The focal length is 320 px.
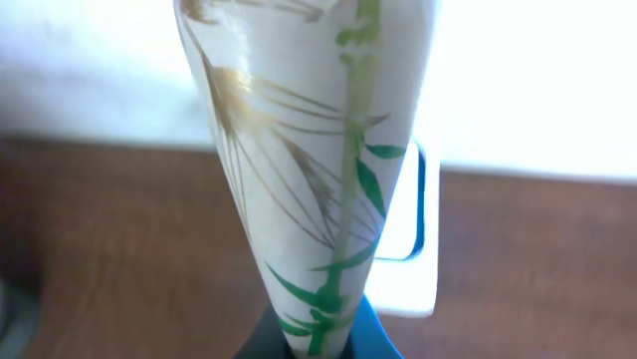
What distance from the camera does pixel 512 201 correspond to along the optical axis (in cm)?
28.2

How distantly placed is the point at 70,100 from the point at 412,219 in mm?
442

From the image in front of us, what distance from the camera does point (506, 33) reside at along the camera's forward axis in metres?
0.192

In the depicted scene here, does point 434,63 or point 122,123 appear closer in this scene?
point 434,63

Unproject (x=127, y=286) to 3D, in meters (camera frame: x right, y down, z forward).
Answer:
(-0.205, 0.118, 0.350)

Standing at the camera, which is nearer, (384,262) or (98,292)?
(384,262)

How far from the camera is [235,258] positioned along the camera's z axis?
0.331m

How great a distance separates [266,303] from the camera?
0.298m

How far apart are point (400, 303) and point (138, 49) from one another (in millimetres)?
316

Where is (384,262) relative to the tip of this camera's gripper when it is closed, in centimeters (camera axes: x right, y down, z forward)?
(4.7, 2.3, 12.7)

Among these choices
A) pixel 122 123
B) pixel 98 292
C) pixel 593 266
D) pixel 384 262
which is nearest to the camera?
pixel 384 262

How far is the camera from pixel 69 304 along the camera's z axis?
1.181ft

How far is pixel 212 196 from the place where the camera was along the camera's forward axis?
0.381 meters

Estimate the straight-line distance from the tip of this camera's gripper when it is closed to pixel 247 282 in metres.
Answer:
0.238

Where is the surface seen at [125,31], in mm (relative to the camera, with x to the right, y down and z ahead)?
(-163, -126, 275)

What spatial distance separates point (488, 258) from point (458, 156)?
0.312ft

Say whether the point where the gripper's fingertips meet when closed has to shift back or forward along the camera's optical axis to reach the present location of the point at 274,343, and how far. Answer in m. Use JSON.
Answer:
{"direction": "back", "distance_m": 0.034}

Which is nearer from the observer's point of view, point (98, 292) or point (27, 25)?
point (27, 25)

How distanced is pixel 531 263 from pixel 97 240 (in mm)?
466

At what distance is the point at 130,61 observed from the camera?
310 mm

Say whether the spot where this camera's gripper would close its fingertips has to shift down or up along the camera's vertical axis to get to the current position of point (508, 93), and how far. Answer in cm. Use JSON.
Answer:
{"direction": "up", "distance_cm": 9.5}

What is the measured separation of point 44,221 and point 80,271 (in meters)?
0.127

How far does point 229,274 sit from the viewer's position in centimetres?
32.3

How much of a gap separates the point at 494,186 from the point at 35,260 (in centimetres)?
54.5

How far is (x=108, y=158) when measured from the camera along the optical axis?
47.4cm

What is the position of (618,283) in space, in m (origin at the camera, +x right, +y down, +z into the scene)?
(0.220, 0.076, 0.232)

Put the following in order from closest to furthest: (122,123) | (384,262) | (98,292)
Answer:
(384,262) < (98,292) < (122,123)
